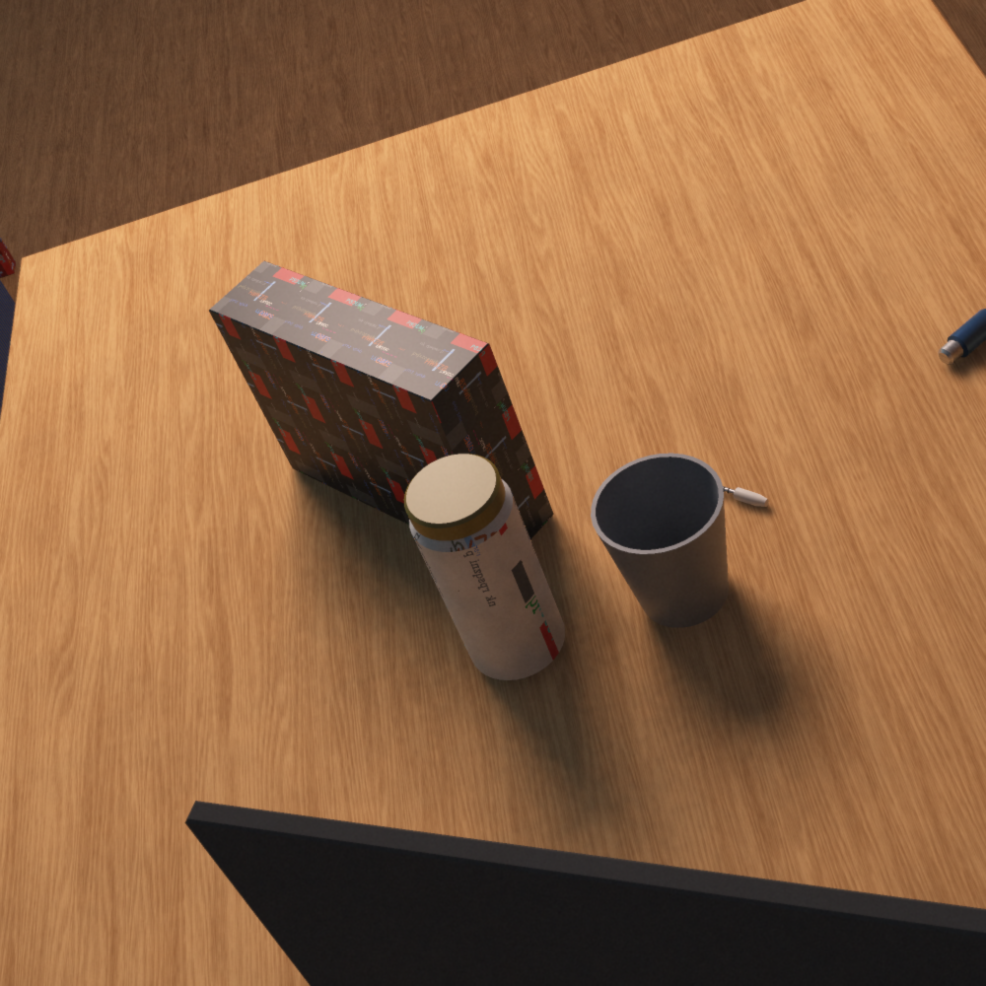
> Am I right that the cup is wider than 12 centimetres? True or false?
False.
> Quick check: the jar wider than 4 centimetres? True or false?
True.
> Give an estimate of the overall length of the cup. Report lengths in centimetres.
~10.7 centimetres.
